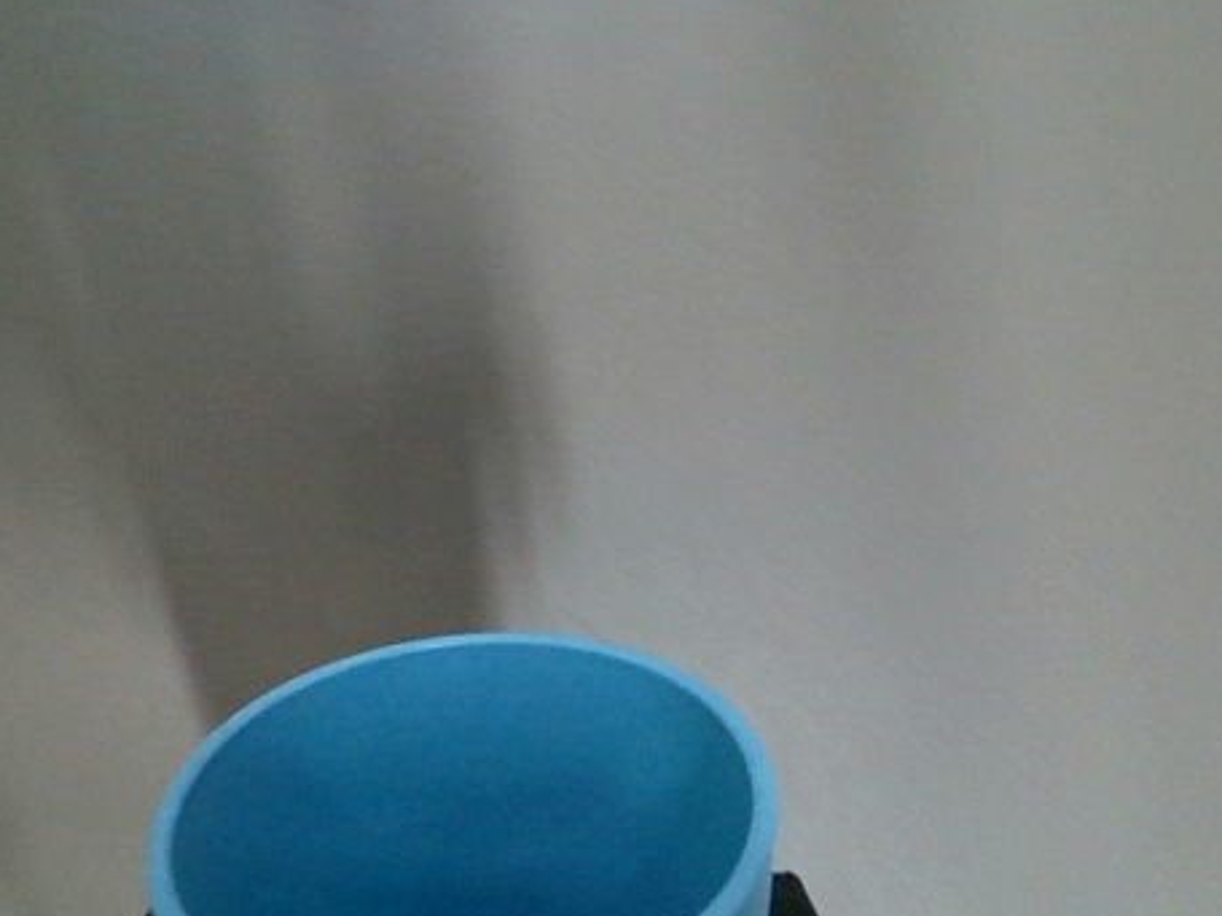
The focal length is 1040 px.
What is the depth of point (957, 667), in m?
0.256
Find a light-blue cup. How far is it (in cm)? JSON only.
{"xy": [463, 868], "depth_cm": 17.5}
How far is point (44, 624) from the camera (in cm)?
23.4
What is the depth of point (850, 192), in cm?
23.2
